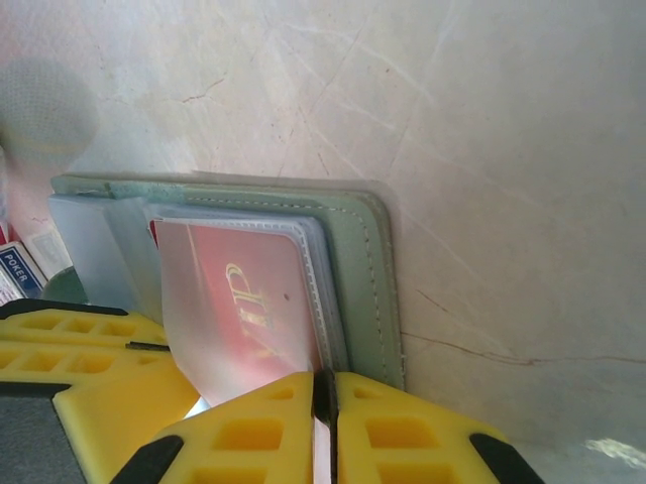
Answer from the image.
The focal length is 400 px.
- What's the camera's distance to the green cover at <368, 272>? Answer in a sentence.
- The range from the camera to the green cover at <368, 272> is 7.6 cm.
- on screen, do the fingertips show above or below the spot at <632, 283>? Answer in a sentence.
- The fingertips appear below the spot at <632, 283> in the photo.
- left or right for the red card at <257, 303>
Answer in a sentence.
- Aligning the TCP with the red card at <257, 303> requires a shift to the left.
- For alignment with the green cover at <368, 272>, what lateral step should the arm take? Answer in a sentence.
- To line the gripper up with the green cover at <368, 272>, it needs to move 0.8 cm right.
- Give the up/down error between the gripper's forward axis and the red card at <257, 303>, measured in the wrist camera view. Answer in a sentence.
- In the gripper frame, the vertical correction needed to align with the red card at <257, 303> is 2.0 cm up.
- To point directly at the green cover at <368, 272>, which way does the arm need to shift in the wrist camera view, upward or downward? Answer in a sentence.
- In my own camera frame, to point at the green cover at <368, 272> I have to go up.
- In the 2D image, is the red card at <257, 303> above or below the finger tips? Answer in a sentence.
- In the 2D image, the red card at <257, 303> is above the finger tips.
